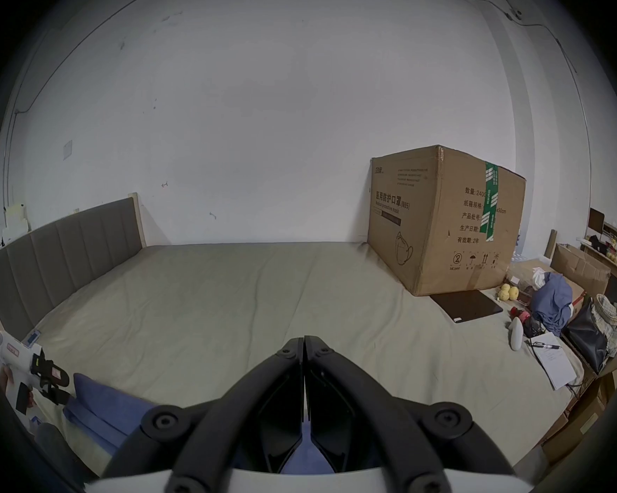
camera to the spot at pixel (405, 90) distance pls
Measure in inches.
33.5 inches

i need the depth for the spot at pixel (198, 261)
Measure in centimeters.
85.1 centimeters

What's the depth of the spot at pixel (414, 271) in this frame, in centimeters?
62.2 centimeters

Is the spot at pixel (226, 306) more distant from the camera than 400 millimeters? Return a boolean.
true

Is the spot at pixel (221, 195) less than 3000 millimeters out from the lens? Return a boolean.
true

